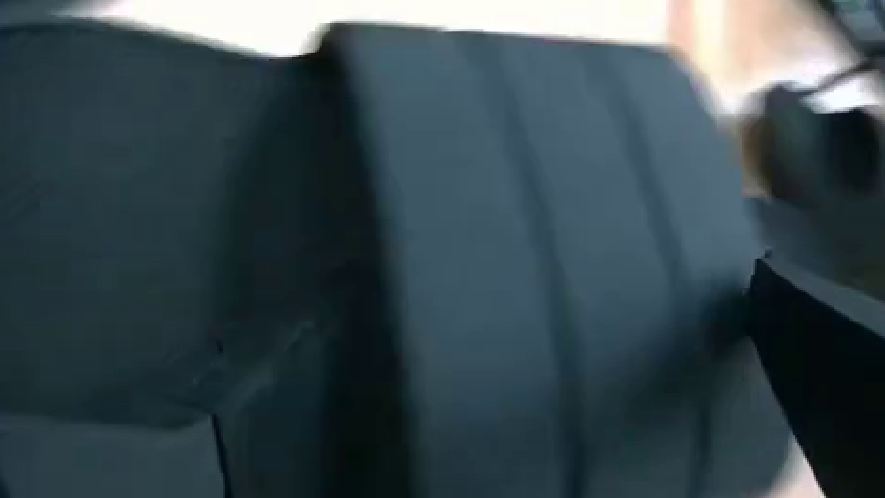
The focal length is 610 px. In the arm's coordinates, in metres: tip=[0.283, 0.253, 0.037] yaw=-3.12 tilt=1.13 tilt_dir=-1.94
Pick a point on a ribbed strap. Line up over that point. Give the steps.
Ribbed strap: pixel (517, 252)
Going straight down, the gripper lands at: (559, 280)
Gap right in the image ~ -0.020 m
Gap up in the image ~ -0.006 m (measured parallel to the ground, though from here the point appears above the landing spot)
Image right, in the arm's axes = (cos(yaw), sin(yaw)) = (cos(-3.12), sin(-3.12)) = (-1.000, -0.022)
Image up, in the arm's axes = (-sin(yaw), cos(yaw)) = (0.022, -1.000)
Move = gap right * image right + gap up * image up = -0.020 * (-1.000, -0.022) + (-0.006) * (0.022, -1.000) = (0.020, 0.006) m
Goal = tip + move = (0.283, 0.253) + (0.020, 0.006) = (0.303, 0.259) m
Length of the move = sqrt(0.020**2 + 0.006**2) = 0.021 m
Lined up before the move (within 0.02 m)? 0.021 >= 0.02, so no
